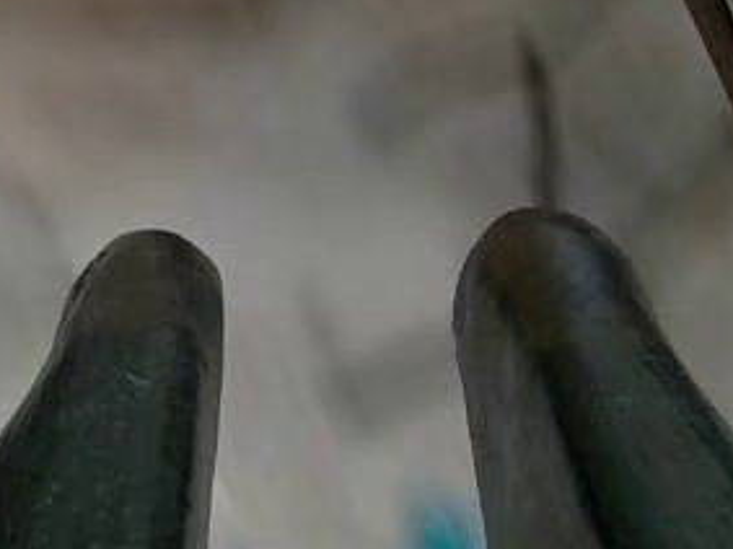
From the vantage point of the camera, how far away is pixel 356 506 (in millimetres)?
931

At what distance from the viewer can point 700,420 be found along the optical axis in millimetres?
70

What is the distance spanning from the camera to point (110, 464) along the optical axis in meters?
0.06

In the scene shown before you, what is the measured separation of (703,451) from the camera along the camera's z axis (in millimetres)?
67

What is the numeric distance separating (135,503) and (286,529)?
88.4 centimetres

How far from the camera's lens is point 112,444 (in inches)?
2.56

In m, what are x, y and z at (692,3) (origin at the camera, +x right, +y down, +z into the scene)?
(0.204, -0.171, 0.673)

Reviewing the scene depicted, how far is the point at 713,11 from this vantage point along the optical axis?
26.31 inches

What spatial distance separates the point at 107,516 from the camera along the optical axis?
0.198ft

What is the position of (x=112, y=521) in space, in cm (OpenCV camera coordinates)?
(-1.5, 1.4, 6.0)

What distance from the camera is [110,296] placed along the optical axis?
0.282 ft

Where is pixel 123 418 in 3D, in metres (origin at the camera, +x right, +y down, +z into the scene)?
(-0.016, 0.009, 0.067)

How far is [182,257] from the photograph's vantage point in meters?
0.10
